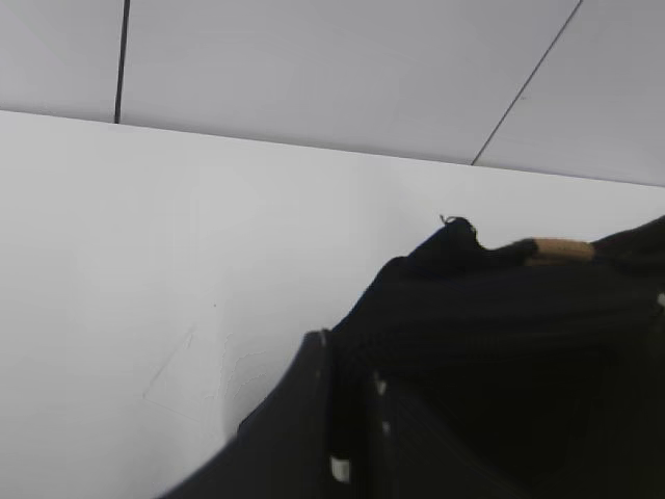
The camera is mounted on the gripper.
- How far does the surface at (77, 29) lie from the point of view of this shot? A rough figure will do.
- 42 cm
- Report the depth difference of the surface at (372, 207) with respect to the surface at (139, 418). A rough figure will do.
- 21 cm
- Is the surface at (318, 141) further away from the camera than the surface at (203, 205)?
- yes
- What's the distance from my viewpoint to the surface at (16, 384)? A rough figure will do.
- 30 cm
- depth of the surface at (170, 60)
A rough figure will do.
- 45 cm
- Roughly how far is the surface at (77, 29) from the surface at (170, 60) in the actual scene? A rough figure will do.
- 7 cm
